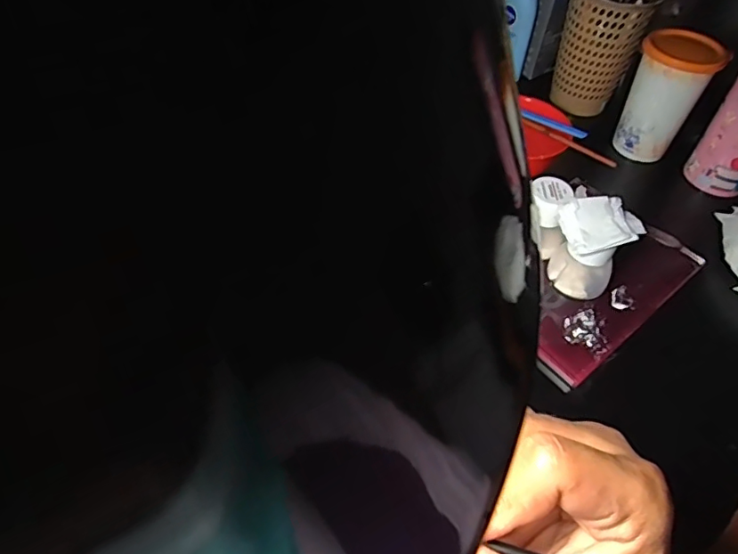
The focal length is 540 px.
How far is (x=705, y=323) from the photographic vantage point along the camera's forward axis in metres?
0.536

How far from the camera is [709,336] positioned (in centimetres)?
53.9

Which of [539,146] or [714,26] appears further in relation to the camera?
[714,26]

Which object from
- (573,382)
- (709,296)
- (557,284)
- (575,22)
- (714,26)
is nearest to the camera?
(573,382)

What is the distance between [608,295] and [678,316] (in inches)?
5.63

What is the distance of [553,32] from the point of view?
2.101 feet

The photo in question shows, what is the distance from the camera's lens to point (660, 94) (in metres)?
0.530

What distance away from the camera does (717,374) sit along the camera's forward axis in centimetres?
54.1

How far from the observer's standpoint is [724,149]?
1.726 feet

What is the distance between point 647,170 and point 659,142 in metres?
0.033

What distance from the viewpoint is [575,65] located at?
23.82 inches

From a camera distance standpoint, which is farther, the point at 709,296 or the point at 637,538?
the point at 709,296

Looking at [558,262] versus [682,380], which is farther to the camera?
[682,380]

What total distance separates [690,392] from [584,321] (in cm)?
20.4

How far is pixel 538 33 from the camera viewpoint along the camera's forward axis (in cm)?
64.6

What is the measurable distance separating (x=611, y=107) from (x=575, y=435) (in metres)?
0.560

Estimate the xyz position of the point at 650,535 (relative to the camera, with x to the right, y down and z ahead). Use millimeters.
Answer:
(99, 89, 191)

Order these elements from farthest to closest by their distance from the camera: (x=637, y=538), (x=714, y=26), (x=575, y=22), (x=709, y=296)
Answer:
(x=714, y=26), (x=575, y=22), (x=709, y=296), (x=637, y=538)

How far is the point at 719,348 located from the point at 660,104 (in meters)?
0.254

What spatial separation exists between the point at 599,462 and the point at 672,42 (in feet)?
1.637

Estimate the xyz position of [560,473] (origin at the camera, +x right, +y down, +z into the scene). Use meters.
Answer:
(0.065, 0.065, 0.184)

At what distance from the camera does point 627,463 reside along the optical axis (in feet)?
0.648

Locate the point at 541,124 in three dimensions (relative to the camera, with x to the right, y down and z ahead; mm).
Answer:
(182, -158, 542)
